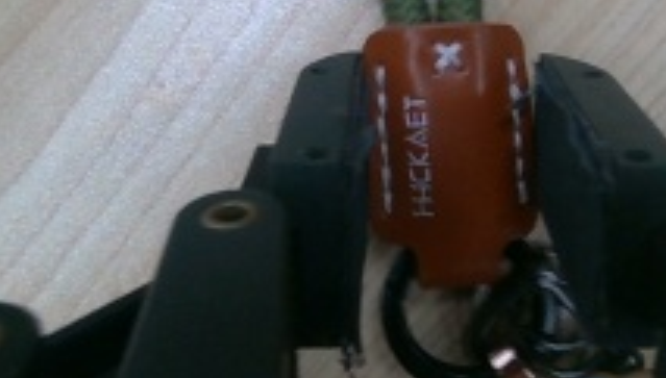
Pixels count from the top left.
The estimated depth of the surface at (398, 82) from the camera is 91 millimetres.
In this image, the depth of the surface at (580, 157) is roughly 78 millimetres.
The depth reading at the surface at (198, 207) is 78 millimetres.
